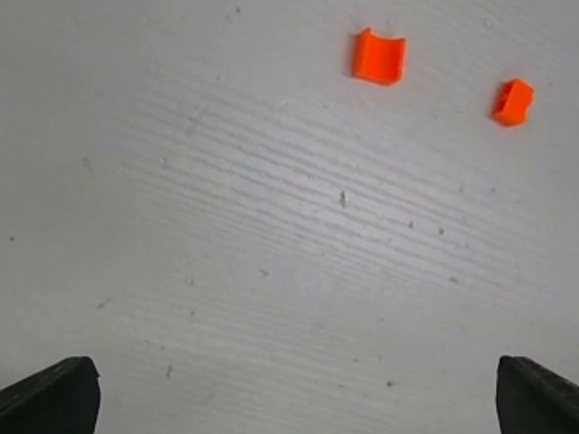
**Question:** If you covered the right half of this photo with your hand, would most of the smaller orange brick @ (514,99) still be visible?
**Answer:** no

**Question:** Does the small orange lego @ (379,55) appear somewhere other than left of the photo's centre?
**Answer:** yes

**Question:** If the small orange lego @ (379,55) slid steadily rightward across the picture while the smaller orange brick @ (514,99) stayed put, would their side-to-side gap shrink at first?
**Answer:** yes

